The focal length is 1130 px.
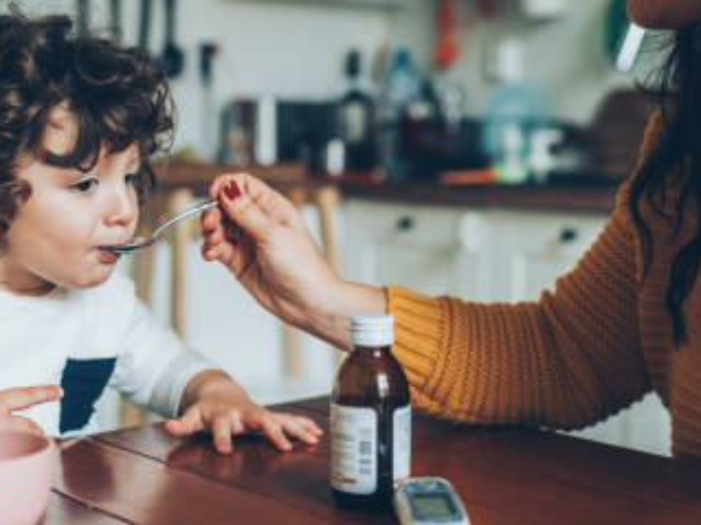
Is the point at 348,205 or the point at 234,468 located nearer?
the point at 234,468

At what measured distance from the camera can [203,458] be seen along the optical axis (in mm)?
1042

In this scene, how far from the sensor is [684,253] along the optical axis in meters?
1.11

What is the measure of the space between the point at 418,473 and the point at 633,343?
386mm

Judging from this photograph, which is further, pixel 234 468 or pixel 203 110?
pixel 203 110

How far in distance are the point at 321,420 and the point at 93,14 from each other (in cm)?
242

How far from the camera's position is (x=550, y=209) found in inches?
105

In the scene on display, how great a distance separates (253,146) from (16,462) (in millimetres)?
2906

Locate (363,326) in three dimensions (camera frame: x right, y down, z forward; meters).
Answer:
(0.01, 0.05, 0.87)

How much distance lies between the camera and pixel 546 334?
49.6 inches

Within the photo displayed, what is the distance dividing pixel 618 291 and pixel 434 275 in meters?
1.80

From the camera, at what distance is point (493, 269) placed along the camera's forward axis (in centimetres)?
284

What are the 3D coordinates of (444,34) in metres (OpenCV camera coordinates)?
(0.32, -0.77, 3.83)

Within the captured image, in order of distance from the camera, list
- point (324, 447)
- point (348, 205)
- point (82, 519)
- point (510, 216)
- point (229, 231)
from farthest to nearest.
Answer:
point (348, 205) > point (510, 216) > point (229, 231) > point (324, 447) > point (82, 519)

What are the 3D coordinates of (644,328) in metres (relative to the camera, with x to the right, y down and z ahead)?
(0.31, 0.07, 1.19)

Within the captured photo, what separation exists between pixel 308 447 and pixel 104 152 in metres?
0.49

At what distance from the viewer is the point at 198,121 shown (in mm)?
3636

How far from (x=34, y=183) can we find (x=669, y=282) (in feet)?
2.39

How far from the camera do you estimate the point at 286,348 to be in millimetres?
3365

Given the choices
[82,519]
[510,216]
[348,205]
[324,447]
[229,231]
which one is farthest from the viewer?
[348,205]

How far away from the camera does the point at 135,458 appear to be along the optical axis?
1.04 meters

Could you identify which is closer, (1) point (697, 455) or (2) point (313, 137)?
(1) point (697, 455)

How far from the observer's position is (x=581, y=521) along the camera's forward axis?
0.84 m
